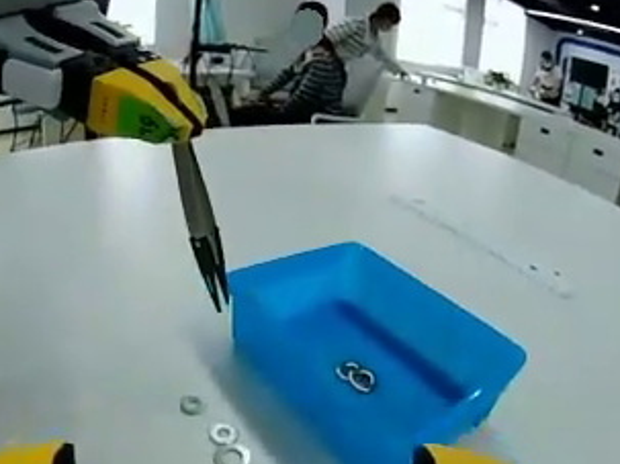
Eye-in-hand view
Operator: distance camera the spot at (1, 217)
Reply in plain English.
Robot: The spot at (1, 217) lies at roughly 16.5 in from the camera.
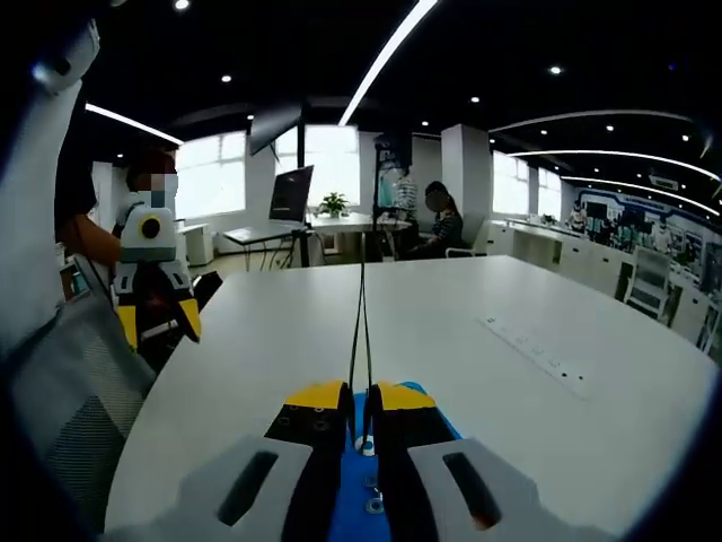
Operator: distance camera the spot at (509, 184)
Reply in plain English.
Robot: The spot at (509, 184) lies at roughly 180.3 in from the camera.
